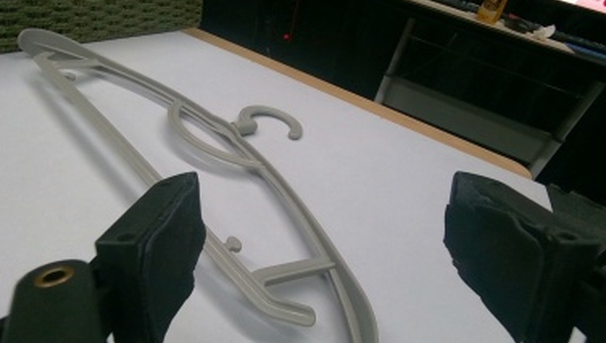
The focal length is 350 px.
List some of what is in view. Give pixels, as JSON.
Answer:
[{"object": "hanger", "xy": [218, 153]}]

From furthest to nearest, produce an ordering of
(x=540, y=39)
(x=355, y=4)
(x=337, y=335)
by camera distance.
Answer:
1. (x=355, y=4)
2. (x=540, y=39)
3. (x=337, y=335)

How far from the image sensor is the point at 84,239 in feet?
0.625

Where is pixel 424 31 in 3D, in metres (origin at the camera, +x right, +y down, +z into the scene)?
(0.531, -0.614, 1.542)

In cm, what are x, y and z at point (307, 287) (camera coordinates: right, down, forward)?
(0.2, 6.8, 20.7)

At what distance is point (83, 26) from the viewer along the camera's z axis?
1.289ft

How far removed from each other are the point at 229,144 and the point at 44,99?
0.160 meters

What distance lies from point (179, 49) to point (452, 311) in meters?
0.440

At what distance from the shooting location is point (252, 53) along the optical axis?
59.3 cm

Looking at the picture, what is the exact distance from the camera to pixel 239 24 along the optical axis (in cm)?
192.5

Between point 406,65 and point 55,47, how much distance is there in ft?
5.002

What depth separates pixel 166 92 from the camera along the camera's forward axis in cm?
33.9

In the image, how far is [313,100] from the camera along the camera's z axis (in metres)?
0.441

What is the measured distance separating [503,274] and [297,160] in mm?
250

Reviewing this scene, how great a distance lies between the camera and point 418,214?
0.298 metres

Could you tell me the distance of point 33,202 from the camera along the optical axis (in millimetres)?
200

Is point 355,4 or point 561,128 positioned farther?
point 355,4

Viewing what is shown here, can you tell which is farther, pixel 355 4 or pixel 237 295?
pixel 355 4
